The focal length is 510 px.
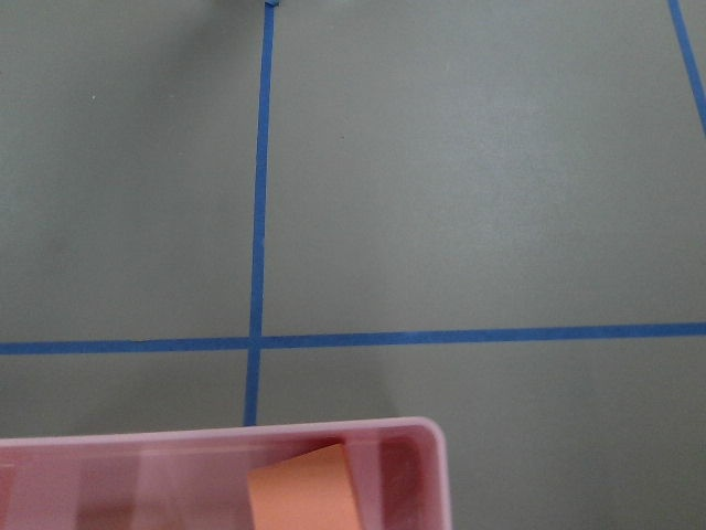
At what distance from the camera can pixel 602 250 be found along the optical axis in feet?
1.37

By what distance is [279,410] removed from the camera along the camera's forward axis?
0.39 metres

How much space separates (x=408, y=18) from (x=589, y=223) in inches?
10.61

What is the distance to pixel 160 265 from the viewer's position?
0.44 meters

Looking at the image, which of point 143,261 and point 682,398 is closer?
point 682,398

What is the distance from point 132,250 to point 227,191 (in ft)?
0.32

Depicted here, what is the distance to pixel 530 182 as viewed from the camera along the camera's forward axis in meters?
0.44

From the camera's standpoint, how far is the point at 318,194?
17.69 inches

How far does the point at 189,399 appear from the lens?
0.40 meters

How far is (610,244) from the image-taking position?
418 mm

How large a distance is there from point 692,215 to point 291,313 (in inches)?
13.45

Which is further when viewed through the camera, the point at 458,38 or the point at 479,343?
the point at 458,38

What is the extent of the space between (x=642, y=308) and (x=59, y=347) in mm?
470

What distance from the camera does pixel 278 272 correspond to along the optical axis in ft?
1.40

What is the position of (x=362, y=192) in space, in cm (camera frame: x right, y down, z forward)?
(0.8, -6.2, 44.7)

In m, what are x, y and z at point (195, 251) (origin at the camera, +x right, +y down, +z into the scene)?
(-0.136, -0.010, 0.439)

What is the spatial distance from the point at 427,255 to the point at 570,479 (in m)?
0.20

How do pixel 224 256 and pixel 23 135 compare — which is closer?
pixel 224 256

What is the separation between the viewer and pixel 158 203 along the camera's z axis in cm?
45.6

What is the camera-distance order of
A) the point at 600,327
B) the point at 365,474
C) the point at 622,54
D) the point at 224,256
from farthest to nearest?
the point at 622,54, the point at 224,256, the point at 600,327, the point at 365,474

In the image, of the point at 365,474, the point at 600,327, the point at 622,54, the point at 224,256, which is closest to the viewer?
the point at 365,474

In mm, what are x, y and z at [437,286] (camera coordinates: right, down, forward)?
(68, 19, 415)
